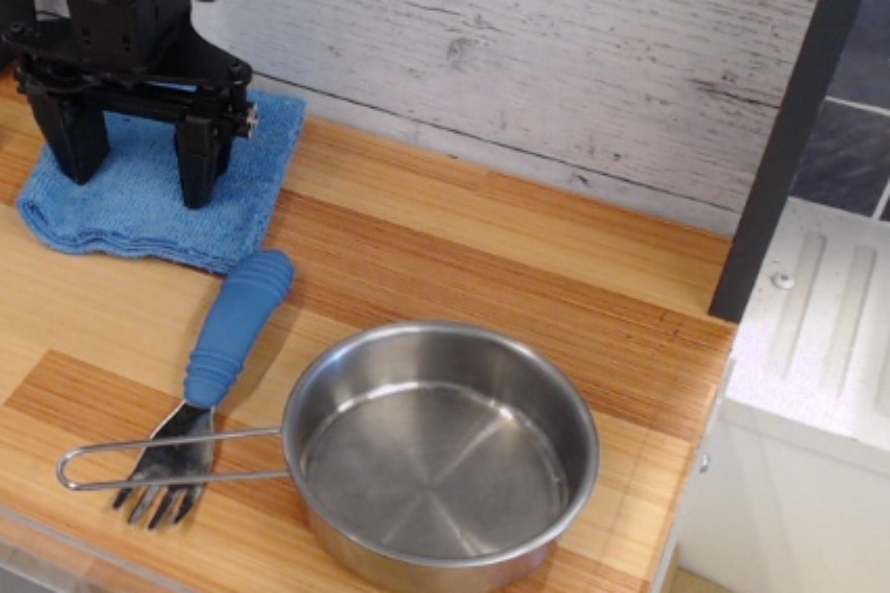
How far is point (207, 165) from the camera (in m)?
0.494
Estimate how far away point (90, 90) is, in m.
0.501
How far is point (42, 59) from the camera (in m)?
0.504
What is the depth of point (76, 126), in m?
0.517
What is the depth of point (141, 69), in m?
0.474
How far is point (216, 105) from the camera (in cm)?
48.1
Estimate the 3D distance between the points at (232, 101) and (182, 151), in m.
0.029
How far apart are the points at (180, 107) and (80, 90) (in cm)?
4.4
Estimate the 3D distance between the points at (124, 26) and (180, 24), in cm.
4.0
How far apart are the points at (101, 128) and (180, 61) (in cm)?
7.2
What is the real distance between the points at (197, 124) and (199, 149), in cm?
1.2
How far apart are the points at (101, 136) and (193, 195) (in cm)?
5.7
